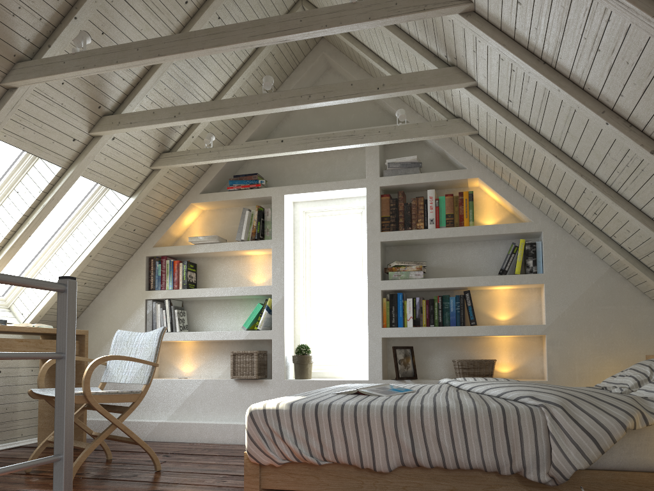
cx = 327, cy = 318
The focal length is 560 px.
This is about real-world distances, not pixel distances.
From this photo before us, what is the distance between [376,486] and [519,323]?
2194 mm

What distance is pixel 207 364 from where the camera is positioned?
4349 mm

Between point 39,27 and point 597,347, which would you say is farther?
point 597,347

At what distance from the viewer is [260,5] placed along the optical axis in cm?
337

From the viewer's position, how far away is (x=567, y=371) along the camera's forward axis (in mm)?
3459

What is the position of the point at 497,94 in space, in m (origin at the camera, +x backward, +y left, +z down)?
(-2.54, -0.77, -1.01)

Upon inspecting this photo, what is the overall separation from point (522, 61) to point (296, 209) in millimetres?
2403

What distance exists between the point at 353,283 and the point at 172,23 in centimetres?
207

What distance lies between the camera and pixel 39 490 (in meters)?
2.62

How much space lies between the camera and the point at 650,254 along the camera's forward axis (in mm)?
2757

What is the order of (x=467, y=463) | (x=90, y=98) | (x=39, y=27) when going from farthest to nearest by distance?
(x=90, y=98) > (x=39, y=27) > (x=467, y=463)

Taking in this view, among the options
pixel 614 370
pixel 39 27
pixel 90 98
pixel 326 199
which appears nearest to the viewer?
pixel 39 27

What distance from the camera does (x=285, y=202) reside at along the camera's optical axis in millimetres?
4067

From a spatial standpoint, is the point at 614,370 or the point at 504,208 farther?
the point at 504,208

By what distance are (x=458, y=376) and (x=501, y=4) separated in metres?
2.29

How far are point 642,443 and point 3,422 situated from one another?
3.84m

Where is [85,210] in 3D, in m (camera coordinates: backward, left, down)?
(-3.88, 1.67, -0.75)

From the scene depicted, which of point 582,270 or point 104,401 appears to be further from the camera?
point 582,270

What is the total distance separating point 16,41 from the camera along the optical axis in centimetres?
250

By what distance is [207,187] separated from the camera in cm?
424

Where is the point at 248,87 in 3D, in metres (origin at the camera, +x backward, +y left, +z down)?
(-3.86, 0.54, -1.58)

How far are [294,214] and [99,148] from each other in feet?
4.81

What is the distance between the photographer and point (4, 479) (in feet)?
9.41
